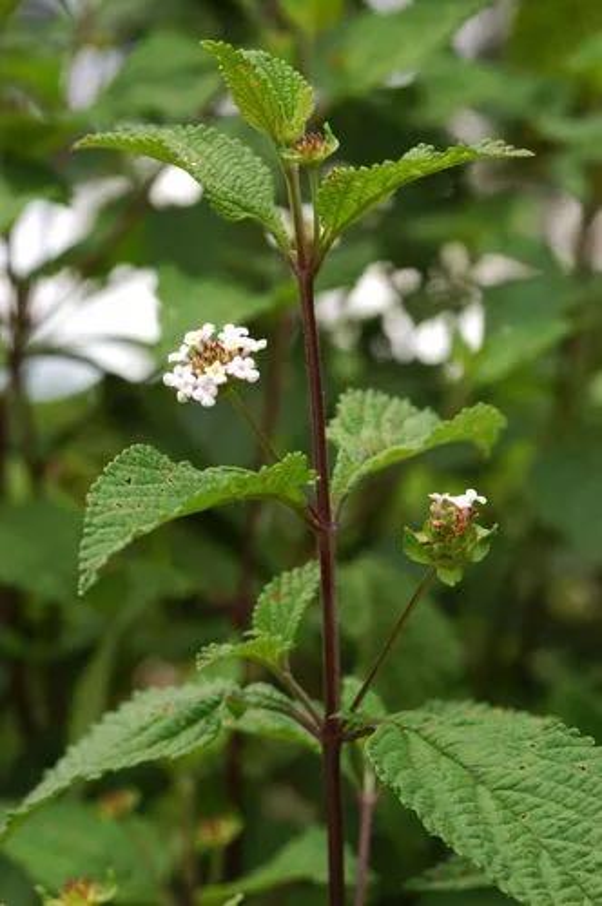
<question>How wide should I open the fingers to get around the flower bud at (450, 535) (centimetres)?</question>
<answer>Roughly 1.6 cm.</answer>
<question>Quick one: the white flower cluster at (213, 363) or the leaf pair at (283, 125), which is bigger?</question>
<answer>The leaf pair.</answer>
